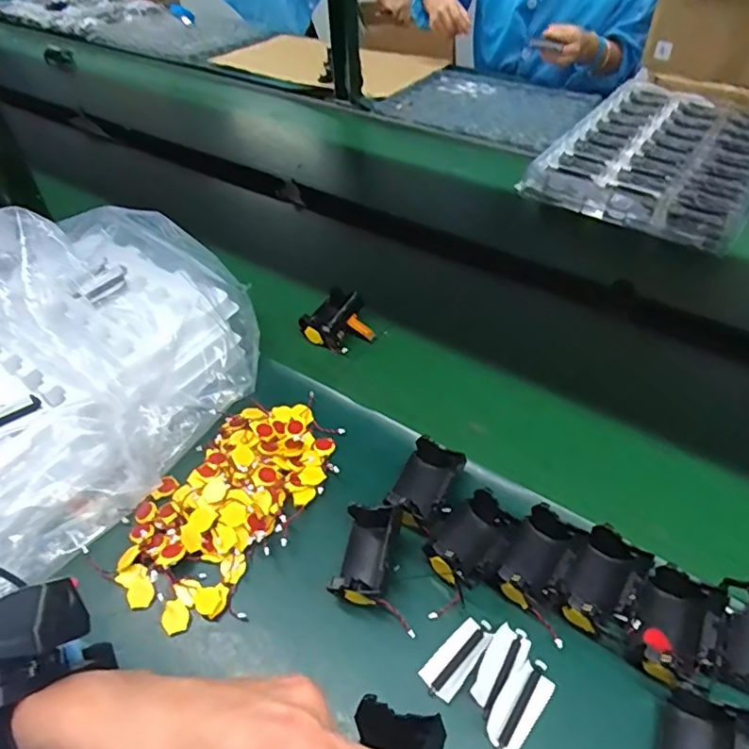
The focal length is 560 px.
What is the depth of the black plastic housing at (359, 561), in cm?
43.8
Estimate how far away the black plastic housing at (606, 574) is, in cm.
42.2
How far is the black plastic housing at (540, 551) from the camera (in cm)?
43.6
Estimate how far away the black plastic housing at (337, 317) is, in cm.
65.6
